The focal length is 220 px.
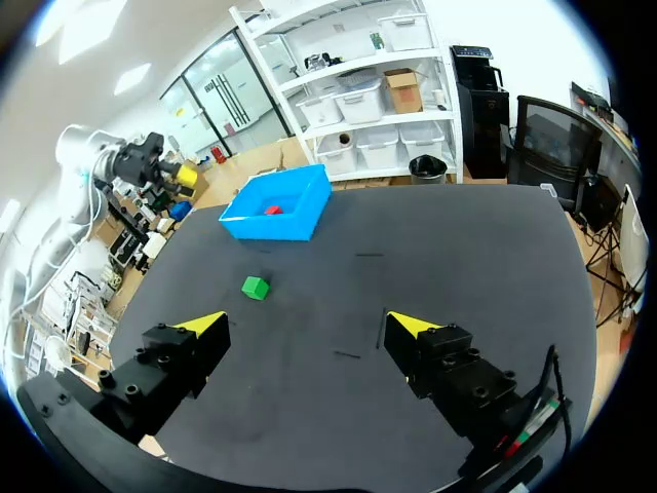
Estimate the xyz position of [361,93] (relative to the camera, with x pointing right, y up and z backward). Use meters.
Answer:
(0.263, 0.848, -1.036)

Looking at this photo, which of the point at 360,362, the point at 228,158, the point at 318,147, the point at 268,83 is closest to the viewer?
the point at 360,362

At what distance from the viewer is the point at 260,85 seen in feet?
9.184

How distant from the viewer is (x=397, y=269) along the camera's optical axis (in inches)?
11.88

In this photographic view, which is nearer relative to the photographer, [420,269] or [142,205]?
[420,269]

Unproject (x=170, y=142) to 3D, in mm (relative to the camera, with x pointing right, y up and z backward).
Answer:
(-3082, 2073, -3502)

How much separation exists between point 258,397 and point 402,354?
0.258 metres

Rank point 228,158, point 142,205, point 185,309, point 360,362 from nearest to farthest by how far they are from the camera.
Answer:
point 360,362
point 185,309
point 142,205
point 228,158

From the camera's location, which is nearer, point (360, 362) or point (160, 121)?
point (360, 362)

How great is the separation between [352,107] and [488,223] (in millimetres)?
1154

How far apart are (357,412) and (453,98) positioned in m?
1.436

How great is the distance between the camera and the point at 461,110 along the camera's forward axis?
42.49 inches

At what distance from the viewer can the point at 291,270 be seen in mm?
383

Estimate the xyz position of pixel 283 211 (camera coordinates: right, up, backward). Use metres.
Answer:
(-0.079, 0.070, -0.519)

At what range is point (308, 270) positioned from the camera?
36.8cm

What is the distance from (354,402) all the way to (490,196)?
0.404m

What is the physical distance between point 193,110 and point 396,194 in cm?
450.1

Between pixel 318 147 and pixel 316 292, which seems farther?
pixel 318 147

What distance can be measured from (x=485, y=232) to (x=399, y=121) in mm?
1161

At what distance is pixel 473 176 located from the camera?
1280mm

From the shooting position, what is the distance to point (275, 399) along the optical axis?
0.760 feet

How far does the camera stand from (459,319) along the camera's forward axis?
21.3cm

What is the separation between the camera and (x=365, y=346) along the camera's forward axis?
0.245 metres
